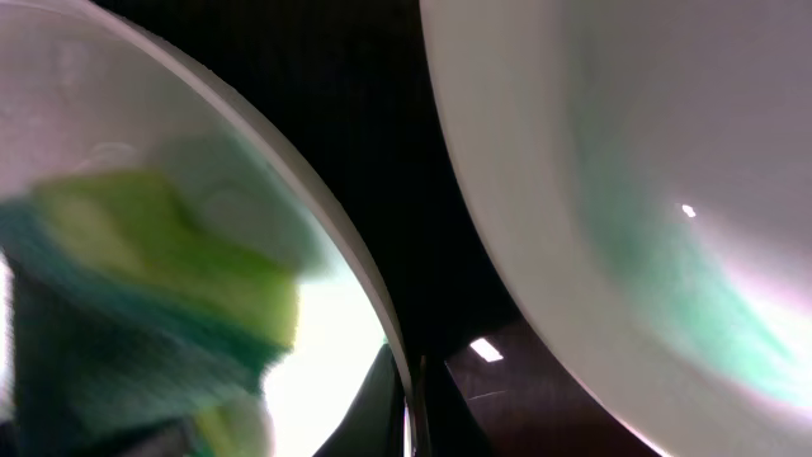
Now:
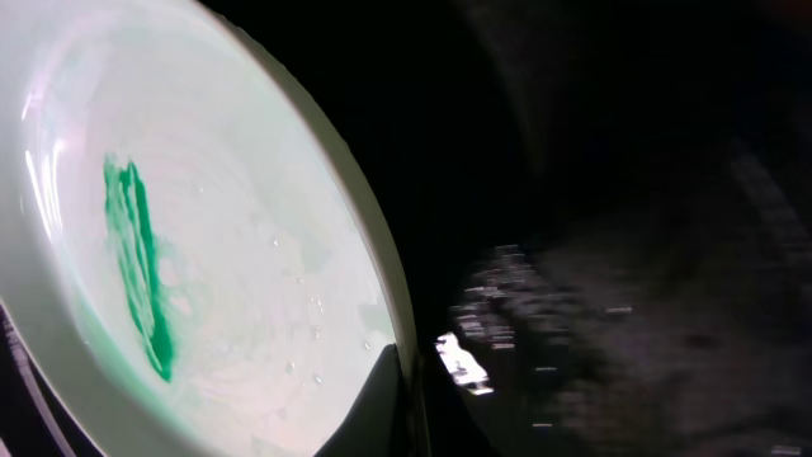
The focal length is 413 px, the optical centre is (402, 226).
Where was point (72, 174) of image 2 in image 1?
out of view
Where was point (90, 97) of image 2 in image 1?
out of view
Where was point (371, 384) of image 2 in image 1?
on the gripper
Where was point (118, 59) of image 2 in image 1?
out of view
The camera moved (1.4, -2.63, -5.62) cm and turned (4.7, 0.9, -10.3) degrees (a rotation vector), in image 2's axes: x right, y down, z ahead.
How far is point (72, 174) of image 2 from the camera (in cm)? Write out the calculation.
Match in image 1: out of view, so can't triangulate
Estimated depth ≈ 15.4 cm
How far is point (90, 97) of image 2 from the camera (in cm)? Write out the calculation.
Match in image 1: out of view, so can't triangulate
Estimated depth ≈ 14.0 cm
